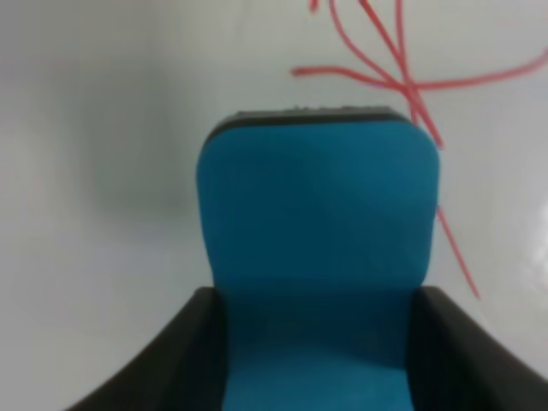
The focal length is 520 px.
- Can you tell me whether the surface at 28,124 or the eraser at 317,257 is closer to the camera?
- The eraser at 317,257 is nearer.
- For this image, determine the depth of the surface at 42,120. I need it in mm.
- The surface at 42,120 sits about 164 millimeters away.
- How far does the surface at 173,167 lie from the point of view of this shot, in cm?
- About 16.7 centimeters from the camera.
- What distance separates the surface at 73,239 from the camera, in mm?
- It's roughly 177 millimeters from the lens.
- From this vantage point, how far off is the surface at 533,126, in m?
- I'd estimate 0.161 meters.
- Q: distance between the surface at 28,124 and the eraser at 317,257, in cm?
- 10.9 centimeters
